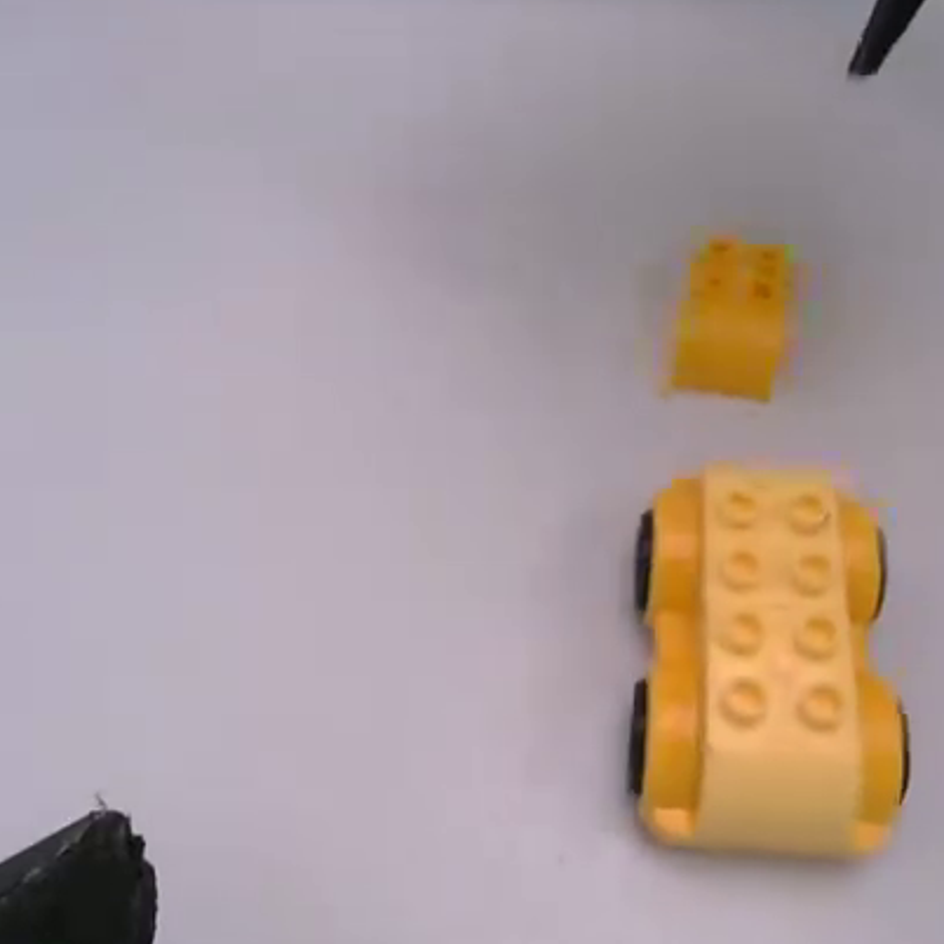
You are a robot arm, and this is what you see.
| max dimension of the small block at (736, 322) | 5.0 cm |
| the small block at (736, 322) est. width | 3.3 cm |
